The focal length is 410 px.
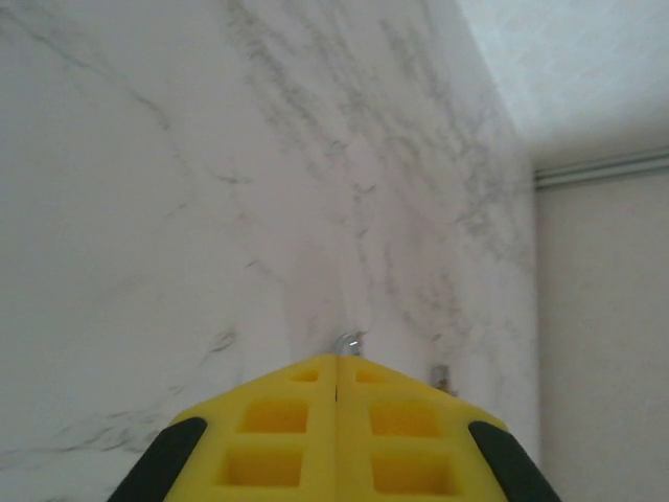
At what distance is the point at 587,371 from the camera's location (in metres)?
0.67

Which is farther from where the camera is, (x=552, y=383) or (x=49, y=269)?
(x=552, y=383)

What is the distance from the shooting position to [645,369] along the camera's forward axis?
0.63m

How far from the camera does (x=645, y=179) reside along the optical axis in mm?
709

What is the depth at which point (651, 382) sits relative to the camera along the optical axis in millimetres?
618

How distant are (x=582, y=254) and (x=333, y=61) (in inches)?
25.95

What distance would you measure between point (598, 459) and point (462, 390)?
41.1 cm

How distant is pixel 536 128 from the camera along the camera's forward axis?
68.2cm

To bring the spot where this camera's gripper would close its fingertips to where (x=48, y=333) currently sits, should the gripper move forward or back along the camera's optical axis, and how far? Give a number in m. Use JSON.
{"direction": "forward", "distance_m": 0.028}

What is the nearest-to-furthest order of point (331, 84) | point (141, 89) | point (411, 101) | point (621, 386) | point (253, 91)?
point (141, 89), point (253, 91), point (331, 84), point (411, 101), point (621, 386)

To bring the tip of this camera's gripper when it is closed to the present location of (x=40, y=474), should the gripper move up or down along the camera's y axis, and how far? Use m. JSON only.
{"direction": "down", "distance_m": 0.036}

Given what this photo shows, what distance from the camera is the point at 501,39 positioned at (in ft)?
1.71

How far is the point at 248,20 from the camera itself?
0.20 meters

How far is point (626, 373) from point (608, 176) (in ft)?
1.13

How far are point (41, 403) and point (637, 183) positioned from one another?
87.6 cm

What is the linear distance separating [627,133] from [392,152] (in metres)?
0.57

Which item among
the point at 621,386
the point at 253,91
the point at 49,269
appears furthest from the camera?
the point at 621,386

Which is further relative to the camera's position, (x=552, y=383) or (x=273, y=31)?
(x=552, y=383)

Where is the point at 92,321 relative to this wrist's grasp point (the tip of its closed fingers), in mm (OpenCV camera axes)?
(-80, -6, 39)

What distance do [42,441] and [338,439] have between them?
0.359ft

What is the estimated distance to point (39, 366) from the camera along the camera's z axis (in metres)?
0.12

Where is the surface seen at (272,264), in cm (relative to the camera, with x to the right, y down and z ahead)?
(-3.0, 0.7, 20.2)

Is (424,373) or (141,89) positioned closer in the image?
(141,89)

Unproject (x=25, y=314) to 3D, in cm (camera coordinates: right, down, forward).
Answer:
(-9.1, 1.9, 11.9)

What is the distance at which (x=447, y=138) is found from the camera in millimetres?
415

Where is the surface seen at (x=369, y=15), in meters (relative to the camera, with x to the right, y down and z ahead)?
(0.027, -0.175, 0.305)

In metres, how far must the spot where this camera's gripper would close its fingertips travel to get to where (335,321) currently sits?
0.14
